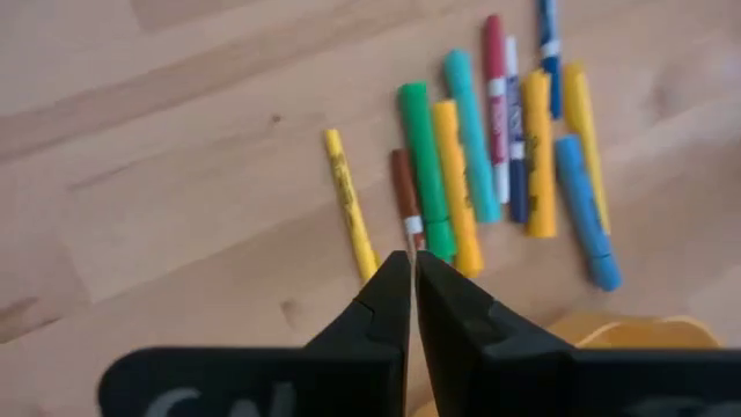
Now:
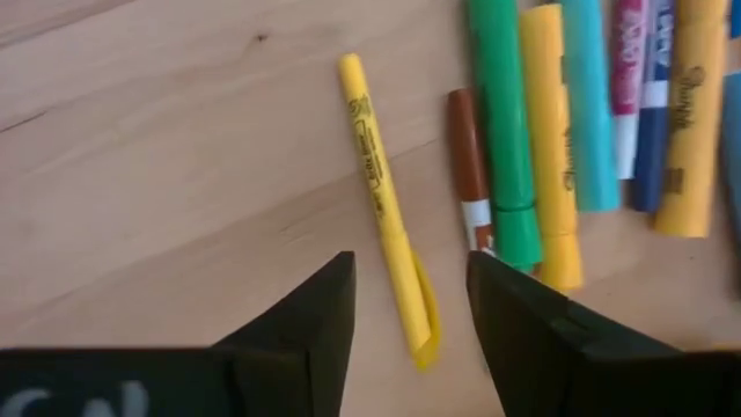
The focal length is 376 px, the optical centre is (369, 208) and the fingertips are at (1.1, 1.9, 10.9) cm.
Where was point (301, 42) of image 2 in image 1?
[301, 122]
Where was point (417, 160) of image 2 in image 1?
[374, 192]
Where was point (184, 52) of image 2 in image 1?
[228, 129]
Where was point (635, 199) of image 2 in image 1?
[512, 215]
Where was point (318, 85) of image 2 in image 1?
[311, 147]
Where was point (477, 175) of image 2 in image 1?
[412, 201]
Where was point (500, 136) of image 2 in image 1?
[425, 176]
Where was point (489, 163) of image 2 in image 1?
[419, 193]
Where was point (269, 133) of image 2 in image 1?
[279, 177]
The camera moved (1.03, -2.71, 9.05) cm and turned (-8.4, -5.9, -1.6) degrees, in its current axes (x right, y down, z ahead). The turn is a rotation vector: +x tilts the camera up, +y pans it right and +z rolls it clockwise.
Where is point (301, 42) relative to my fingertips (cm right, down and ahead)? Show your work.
Same point in image 1: (301, 122)
Lens distortion: small
Without the rotation = (301, 122) rotated by (8.4, 5.9, 1.6) degrees = (342, 62)
Parallax in x = 342 - 301 = 41 px
Pixels from centre = 342 - 369 = -27 px
Depth = (focal length * move right - pixels from centre * move ahead) / parallax = (376 * 1.03 - (-27) * 9.05) / 41 = (387.28 - (-244.35)) / 41 = 631.63 / 41 = 15.4 cm
Right of the camera = (x - centre x) * depth / focal length = (301 - 369) * 15.4 / 376 = -2.8 cm
Down from the camera = (y - centre y) * depth / focal length = (42 - 208) * 15.4 / 376 = -6.8 cm
From the fingertips = (right, down, depth) - fingertips = (-2.8, -6.8, 15.4) - (1.1, 1.9, 10.9) = (-3.9, -8.7, 4.5) cm
Between the fingers? no
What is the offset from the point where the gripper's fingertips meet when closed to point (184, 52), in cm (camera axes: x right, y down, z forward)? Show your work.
Same point in image 1: (228, 129)
Lens distortion: small
Without the rotation = (228, 129) rotated by (8.4, 5.9, 1.6) degrees = (269, 69)
Parallax in x = 269 - 184 = 85 px
Pixels from centre = 269 - 369 = -100 px
Depth = (focal length * move right - pixels from centre * move ahead) / parallax = (376 * 1.03 - (-100) * 9.05) / 85 = (387.28 - (-905)) / 85 = 1292.28 / 85 = 15.2 cm
Right of the camera = (x - centre x) * depth / focal length = (184 - 369) * 15.2 / 376 = -7.5 cm
Down from the camera = (y - centre y) * depth / focal length = (52 - 208) * 15.2 / 376 = -6.3 cm
From the fingertips = (right, down, depth) - fingertips = (-7.5, -6.3, 15.2) - (1.1, 1.9, 10.9) = (-8.6, -8.2, 4.3) cm
Between the fingers? no
